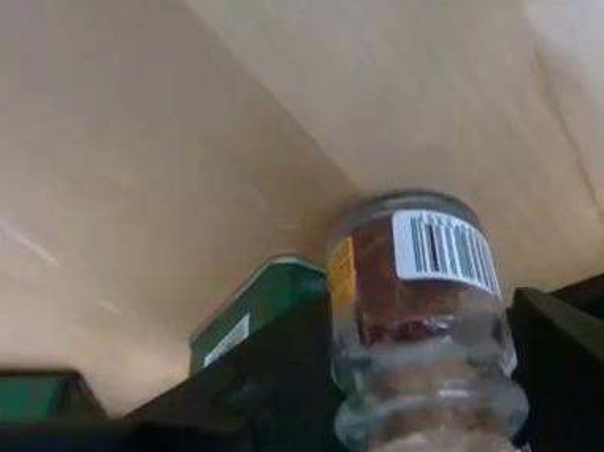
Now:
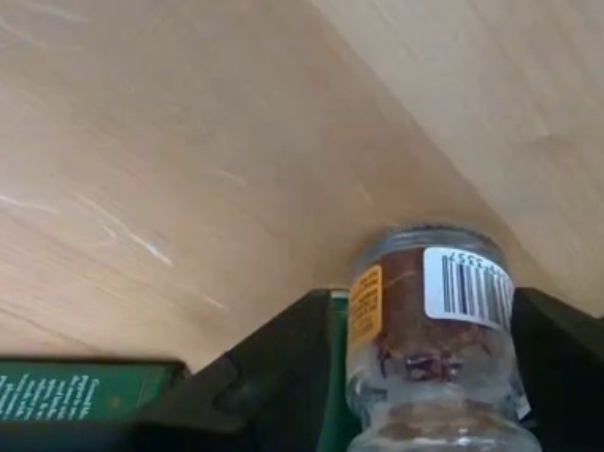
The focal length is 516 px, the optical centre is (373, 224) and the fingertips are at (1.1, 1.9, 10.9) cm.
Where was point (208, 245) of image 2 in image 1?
[98, 248]
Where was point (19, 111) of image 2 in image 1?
out of view
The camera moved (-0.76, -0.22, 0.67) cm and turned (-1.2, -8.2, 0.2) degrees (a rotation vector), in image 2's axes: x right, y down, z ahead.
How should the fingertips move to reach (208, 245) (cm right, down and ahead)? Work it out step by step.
Same point in image 1: (98, 248)
Lens distortion: small
Corrected for the turn = (98, 248) rotated by (1.2, 8.2, -0.2) degrees = (187, 237)
Disparity in x = 187 − 208 = -21 px
Pixels from centre = 187 − 373 = -186 px
Depth = (focal length × move right − pixels from centre × move ahead) / disparity = (516 × (-0.76) − (-186) × 0.67) / (-21) = (-392.16 − (-124.62)) / (-21) = -267.54 / (-21) = 12.7 cm
Right of the camera = (x − centre x) × depth / focal length = (208 − 373) × 12.7 / 516 = -4.1 cm
Down from the camera = (y − centre y) × depth / focal length = (245 − 224) × 12.7 / 516 = 0.5 cm
Offset = (right, down, depth) − fingertips = (-4.1, 0.5, 12.7) − (1.1, 1.9, 10.9) = (-5.2, -1.4, 1.8) cm
Would the fingertips close on that exact spot? no
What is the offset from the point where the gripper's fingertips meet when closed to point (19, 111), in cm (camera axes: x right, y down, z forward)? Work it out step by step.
Same point in image 1: out of view, so can't triangulate
Depth ≈ 10.1 cm
Right of the camera = (x − centre x) × depth / focal length = (19 − 373) × 10.1 / 516 = -6.9 cm
Down from the camera = (y − centre y) × depth / focal length = (111 − 224) × 10.1 / 516 = -2.2 cm
Offset = (right, down, depth) − fingertips = (-6.9, -2.2, 10.1) − (1.1, 1.9, 10.9) = (-8.0, -4.1, -0.8) cm
Would the fingertips close on that exact spot? no
